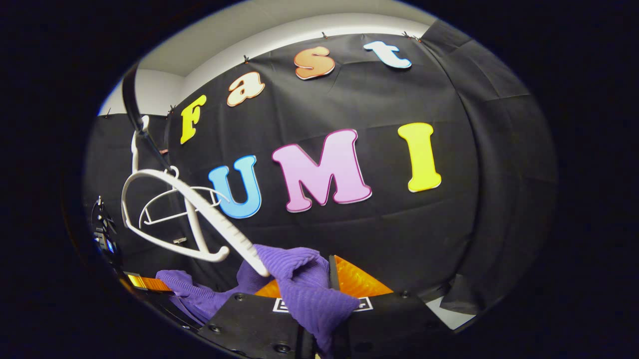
### The spot at pixel (379, 171) is how far from the camera?
0.553 m.

### Please report the distance between the lens and the spot at pixel (379, 120).
0.541 m.

### Please give distance of the spot at pixel (200, 103) from the spot at pixel (404, 74).
1.186 m.

### What is the true 3D distance from the spot at pixel (390, 98) to the spot at pixel (269, 133)?
0.539 m.

### Calculate the distance from the spot at pixel (379, 171) to the spot at pixel (379, 120).
0.227 m.

### Is it the spot at pixel (214, 90) or the spot at pixel (404, 74) that's farther from the camera?
The spot at pixel (214, 90).

